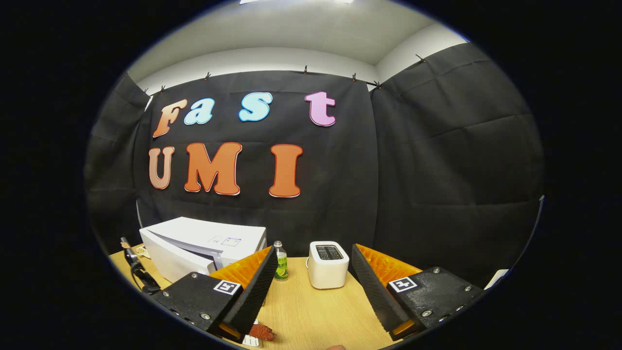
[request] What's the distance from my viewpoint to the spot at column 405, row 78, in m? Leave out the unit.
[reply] 0.690
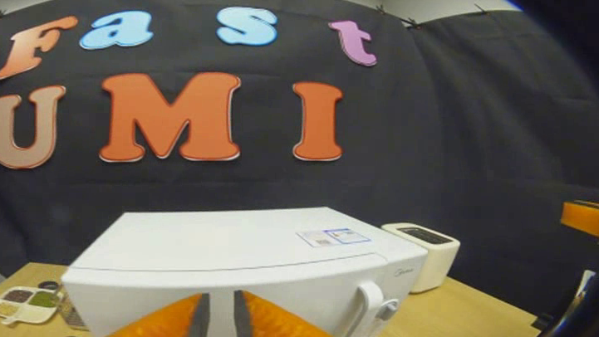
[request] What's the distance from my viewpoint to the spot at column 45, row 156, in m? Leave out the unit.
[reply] 0.500
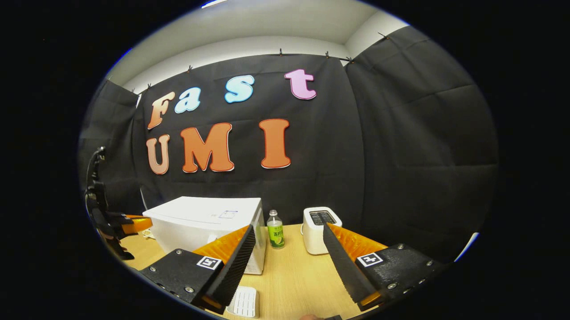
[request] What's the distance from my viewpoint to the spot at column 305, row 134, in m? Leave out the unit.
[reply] 0.784
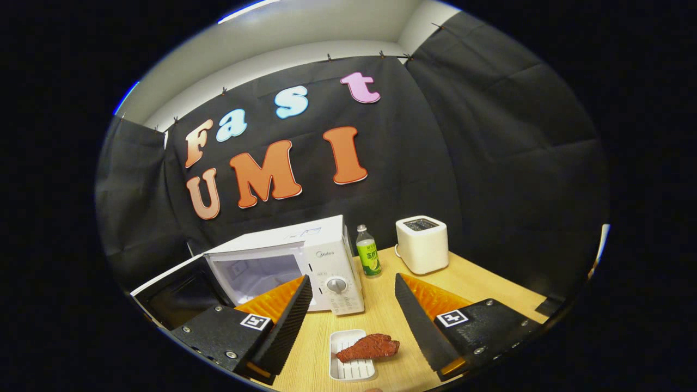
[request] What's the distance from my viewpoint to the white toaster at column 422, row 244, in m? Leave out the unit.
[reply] 0.432
